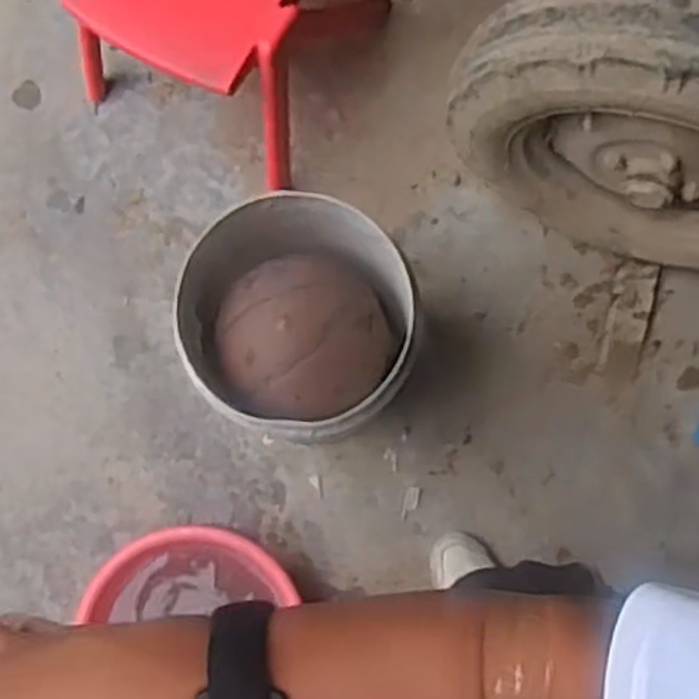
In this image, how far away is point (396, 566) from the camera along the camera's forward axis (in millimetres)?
1392

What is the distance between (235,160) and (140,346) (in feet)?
1.109

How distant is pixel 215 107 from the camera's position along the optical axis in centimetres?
153.3

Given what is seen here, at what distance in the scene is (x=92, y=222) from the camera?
1.531 metres

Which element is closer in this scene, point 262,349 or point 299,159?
point 262,349

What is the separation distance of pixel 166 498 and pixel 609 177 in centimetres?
82.6

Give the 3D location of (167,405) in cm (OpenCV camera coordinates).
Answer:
(-29.2, 9.8, 146.6)

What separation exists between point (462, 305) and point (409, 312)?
1.137ft

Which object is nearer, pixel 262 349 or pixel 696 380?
pixel 262 349

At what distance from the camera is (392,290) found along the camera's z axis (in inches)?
44.78

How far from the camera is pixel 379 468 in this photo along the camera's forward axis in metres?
1.420

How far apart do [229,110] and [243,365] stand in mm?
571

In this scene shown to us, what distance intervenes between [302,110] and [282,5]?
262 millimetres

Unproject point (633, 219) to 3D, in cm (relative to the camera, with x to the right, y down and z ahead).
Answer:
(43.6, -19.1, 139.0)

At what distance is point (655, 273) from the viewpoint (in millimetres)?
1451

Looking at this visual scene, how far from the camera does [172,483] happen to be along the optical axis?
4.740 feet

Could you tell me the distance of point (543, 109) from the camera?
106.2 cm

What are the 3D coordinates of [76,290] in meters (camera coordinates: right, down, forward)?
(-0.444, -0.086, 1.515)

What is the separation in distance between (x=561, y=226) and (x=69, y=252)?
0.797 m

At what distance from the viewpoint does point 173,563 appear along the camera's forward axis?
1.340 meters
